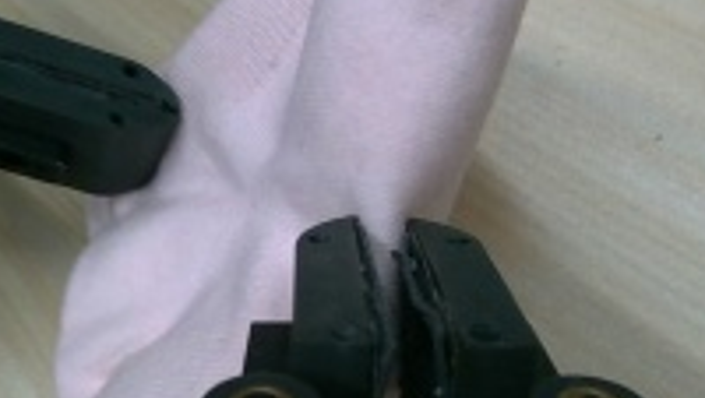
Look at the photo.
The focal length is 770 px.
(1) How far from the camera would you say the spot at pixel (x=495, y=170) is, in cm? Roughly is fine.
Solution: 15
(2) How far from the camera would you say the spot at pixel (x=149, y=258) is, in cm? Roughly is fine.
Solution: 13
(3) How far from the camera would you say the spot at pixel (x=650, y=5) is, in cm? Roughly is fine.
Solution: 16
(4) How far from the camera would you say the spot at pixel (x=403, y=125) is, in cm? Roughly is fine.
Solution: 9
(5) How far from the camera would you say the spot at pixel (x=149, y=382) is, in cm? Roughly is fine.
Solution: 11
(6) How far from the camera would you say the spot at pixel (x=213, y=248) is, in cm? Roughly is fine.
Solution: 12
